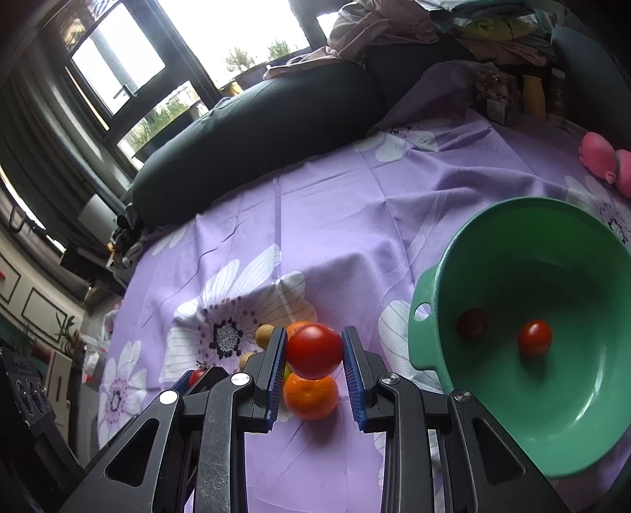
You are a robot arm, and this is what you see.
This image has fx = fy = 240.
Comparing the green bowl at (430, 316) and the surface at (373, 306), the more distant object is the surface at (373, 306).
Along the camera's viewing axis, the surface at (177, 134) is 1.025 m out.
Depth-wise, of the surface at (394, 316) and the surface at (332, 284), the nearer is the surface at (394, 316).
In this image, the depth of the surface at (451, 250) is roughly 0.147 m.
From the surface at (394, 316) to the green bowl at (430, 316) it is 0.060 m.
